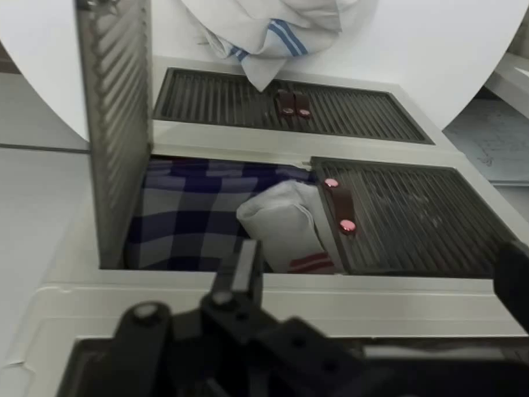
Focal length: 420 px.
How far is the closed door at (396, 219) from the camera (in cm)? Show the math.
Physical span ≈ 19.4 cm
Opposite edges: (325, 214), (510, 229)
Span in pixels = sqrt((510 - 325)^2 + (229 - 214)^2) = 186 px
Distance = focal length * physical span / span in pixels = 420 * 19.4 / 186 = 43.8 cm
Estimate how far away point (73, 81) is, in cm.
72.1
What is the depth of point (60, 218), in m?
0.76
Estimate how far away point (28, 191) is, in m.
0.81
